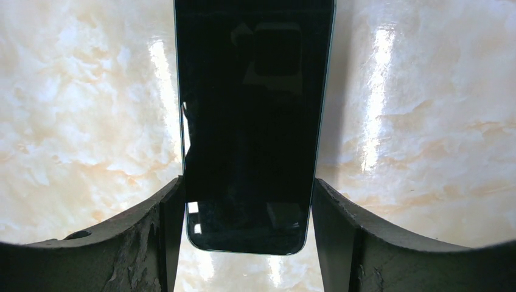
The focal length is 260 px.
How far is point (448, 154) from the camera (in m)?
0.146
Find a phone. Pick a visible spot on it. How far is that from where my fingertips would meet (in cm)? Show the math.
Where the fingertips would meet: pixel (251, 184), depth ~ 14.9 cm
Phone: pixel (253, 44), depth ~ 11.9 cm
Forward = object depth - fingertip depth = 11.9 - 14.9 = -3.0 cm
Right of the fingertips ~ 0.2 cm
Down from the fingertips ~ -6.7 cm
Total distance = sqrt(forward**2 + right**2 + down**2) = sqrt((-3.0)**2 + 0.2**2 + (-6.7)**2) = 7.3 cm
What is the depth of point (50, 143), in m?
0.198
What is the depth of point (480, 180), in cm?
14.9
